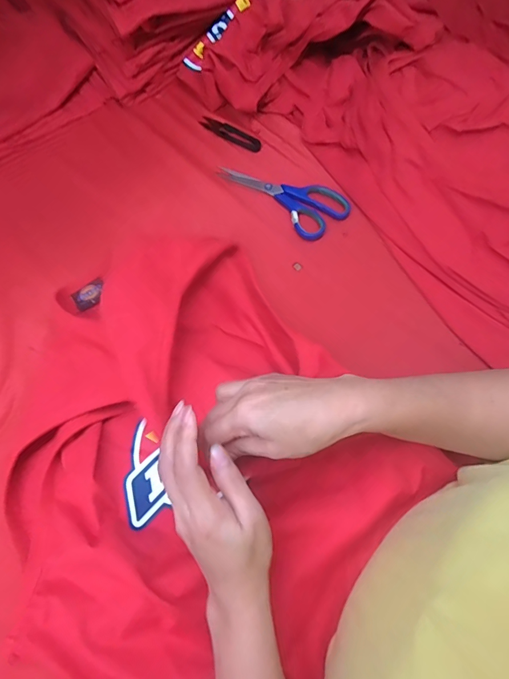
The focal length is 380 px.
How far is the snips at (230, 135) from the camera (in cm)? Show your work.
Edges: (202, 120), (261, 149)
True span ≈ 9.4 cm
Apparent span = √((261 - 202)² + (149 - 120)²) = 66 px
Distance = focal length × true span / apparent span = 380 × 9.4 / 66 = 54.1 cm
